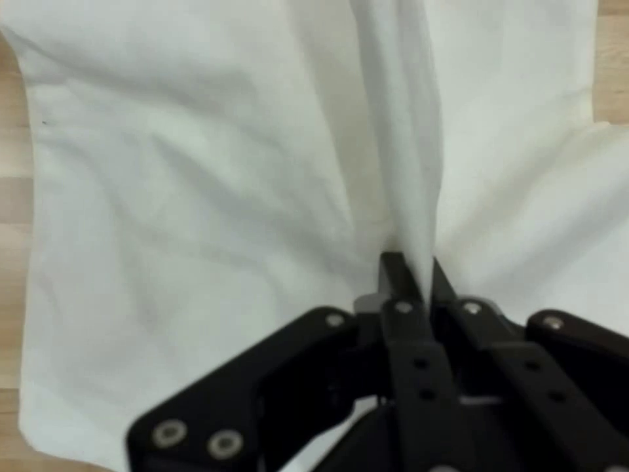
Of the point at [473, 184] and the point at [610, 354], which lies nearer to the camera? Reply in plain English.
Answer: That's the point at [610, 354].
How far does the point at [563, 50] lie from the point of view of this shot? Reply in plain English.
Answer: Its depth is about 0.228 metres.
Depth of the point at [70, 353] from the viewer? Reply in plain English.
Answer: 0.259 metres from the camera.
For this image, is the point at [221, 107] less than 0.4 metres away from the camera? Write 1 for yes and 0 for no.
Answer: 1
